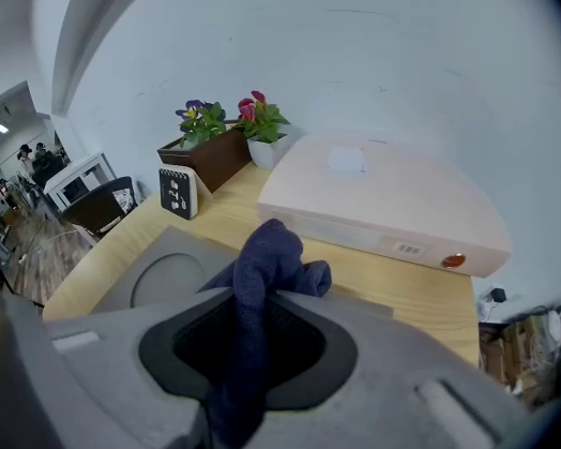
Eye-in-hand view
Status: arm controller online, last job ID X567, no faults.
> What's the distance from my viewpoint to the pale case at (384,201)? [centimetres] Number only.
16.3
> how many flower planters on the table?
There are two flower planters.
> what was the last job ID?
The last job ID was X567.
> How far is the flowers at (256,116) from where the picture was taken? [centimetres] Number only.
25.3
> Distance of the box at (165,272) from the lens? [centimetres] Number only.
13.0
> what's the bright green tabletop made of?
Not green, it's light wood-coloured.
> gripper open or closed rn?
It looks closed, with dark blue fabric at its tip.
